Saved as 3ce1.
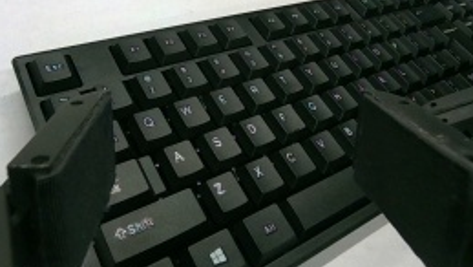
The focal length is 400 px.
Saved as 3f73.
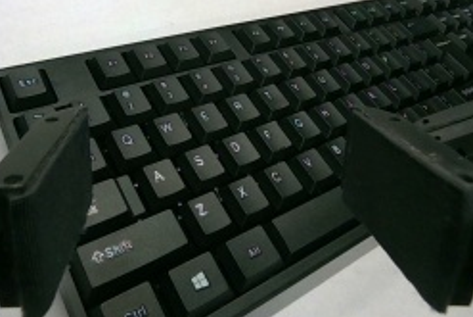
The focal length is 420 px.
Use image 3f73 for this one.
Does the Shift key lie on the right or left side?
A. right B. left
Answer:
B
